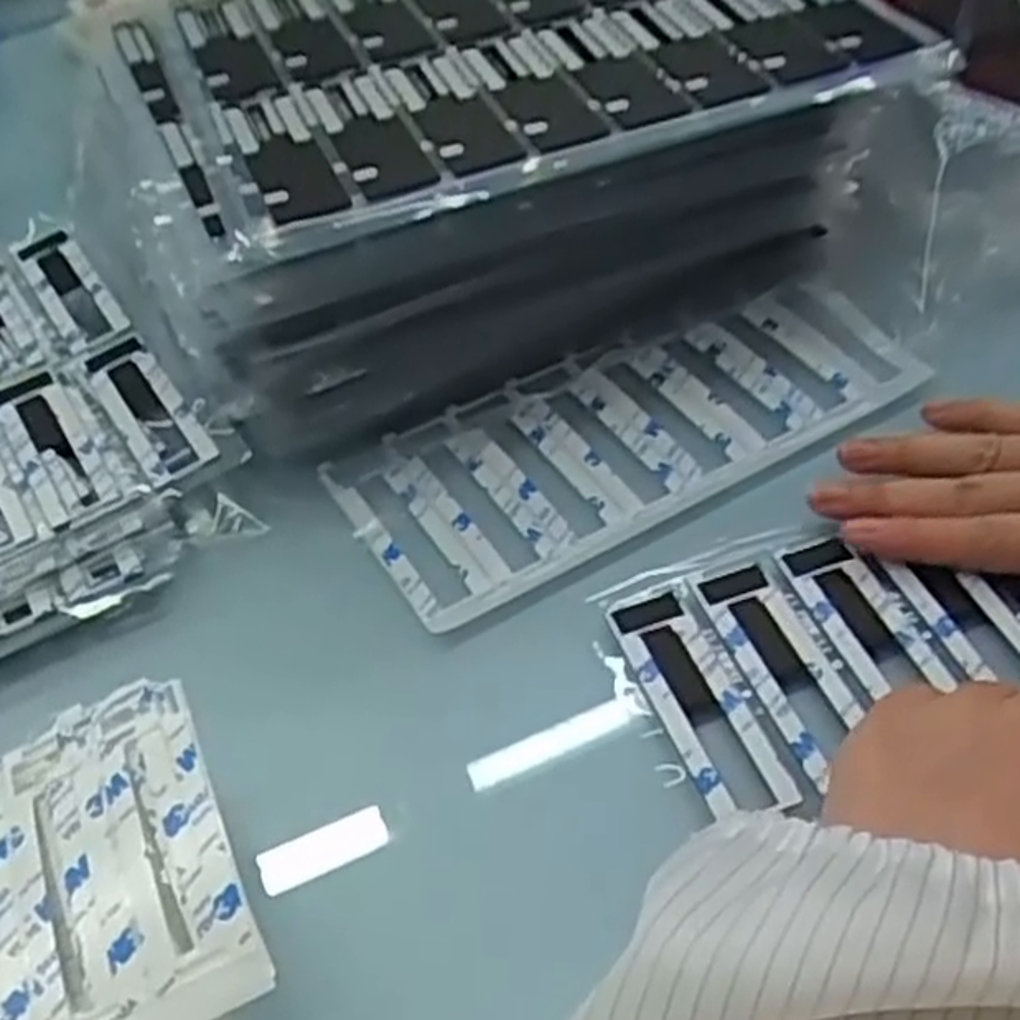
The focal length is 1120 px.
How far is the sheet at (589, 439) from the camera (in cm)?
43.9
